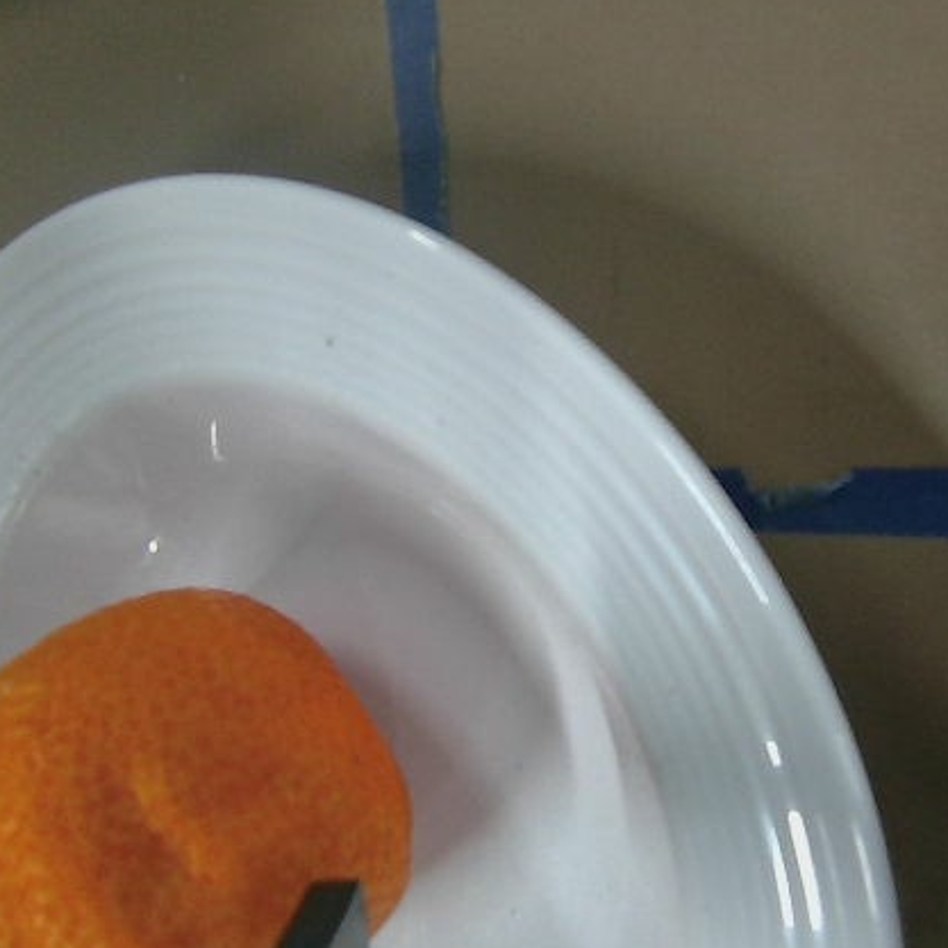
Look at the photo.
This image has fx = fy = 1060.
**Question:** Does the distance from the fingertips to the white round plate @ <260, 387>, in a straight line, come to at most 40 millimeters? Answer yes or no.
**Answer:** No

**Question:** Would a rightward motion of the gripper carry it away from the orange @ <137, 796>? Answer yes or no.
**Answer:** Yes

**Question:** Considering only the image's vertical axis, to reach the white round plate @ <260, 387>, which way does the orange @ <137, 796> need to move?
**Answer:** Up

